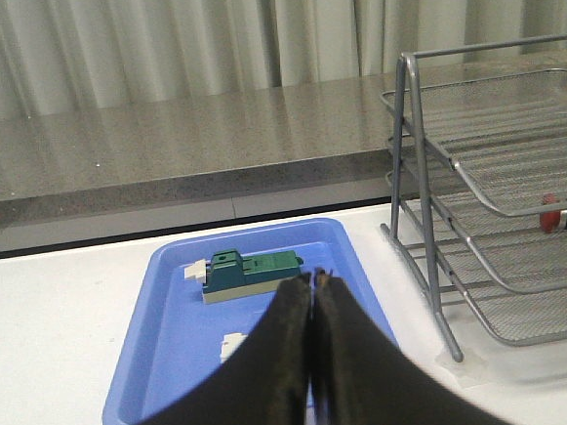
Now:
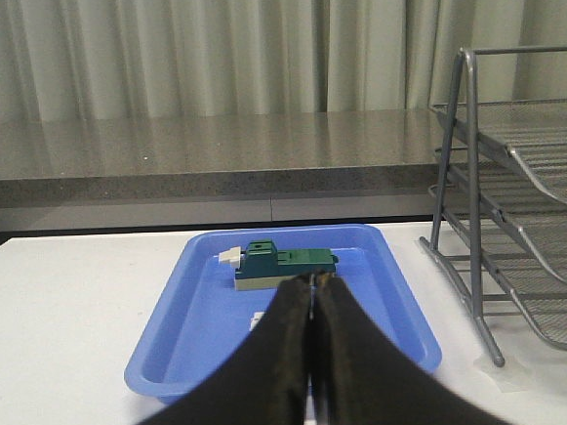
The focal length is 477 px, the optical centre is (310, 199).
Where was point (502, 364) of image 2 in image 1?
[460, 360]
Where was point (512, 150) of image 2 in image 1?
[456, 164]
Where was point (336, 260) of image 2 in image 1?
[301, 262]
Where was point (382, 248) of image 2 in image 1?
[344, 244]
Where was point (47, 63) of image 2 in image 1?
out of view
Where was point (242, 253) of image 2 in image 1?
[207, 266]
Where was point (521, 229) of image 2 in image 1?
[469, 239]
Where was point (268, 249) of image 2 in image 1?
[233, 260]
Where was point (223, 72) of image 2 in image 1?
[170, 54]
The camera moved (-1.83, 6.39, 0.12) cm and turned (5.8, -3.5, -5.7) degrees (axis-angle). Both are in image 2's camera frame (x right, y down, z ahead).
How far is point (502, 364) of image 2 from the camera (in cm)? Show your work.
In image 1: (460, 360)
Lens distortion: small
With the camera's turn undone = (460, 360) rotated by (-5.8, 3.5, 5.7) degrees = (479, 437)
Parallax in y = 437 − 364 = 73 px
Pixels from centre = 437 − 199 = 238 px
Depth = (focal length × move down − pixels from centre × move ahead) / parallax = (477 × 6.39 − 238 × 0.12) / 73 = (3048.03 − 28.56) / 73 = 3019.47 / 73 = 41.4 cm
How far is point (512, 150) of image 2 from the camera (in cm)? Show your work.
In image 1: (456, 164)
Lens distortion: small
With the camera's turn undone = (456, 164) rotated by (-5.8, 3.5, 5.7) degrees = (489, 228)
Parallax in y = 228 − 150 = 78 px
Pixels from centre = 228 − 199 = 29 px
Depth = (focal length × move down − pixels from centre × move ahead) / parallax = (477 × 6.39 − 29 × 0.12) / 78 = (3048.03 − 3.48) / 78 = 3044.55 / 78 = 39.0 cm
